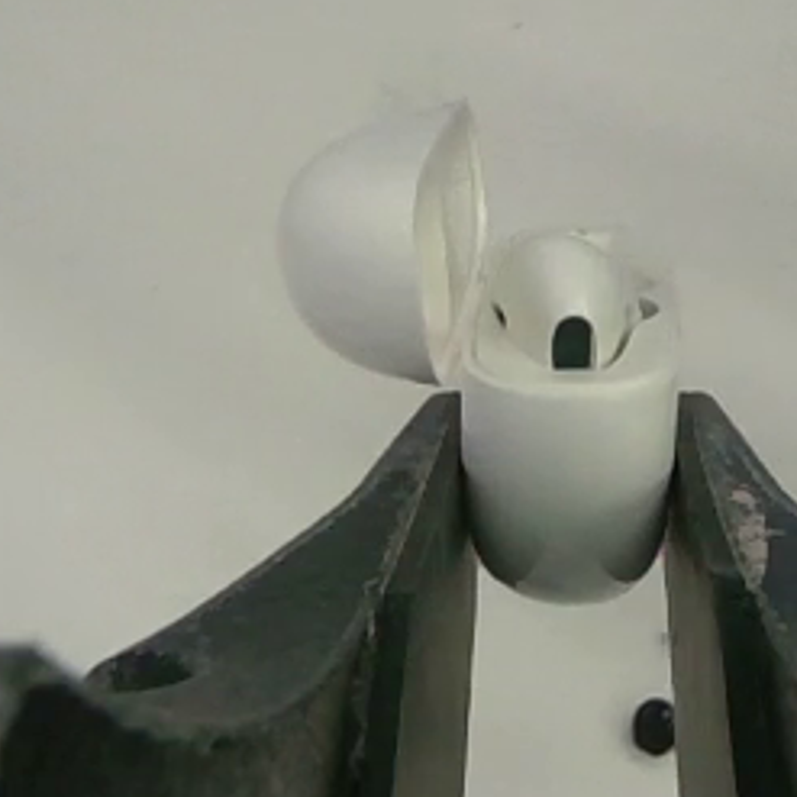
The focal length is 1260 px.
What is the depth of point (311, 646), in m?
0.08
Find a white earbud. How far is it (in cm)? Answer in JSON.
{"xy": [553, 330], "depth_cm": 11.2}
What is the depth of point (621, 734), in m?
0.38
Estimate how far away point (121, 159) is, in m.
0.56
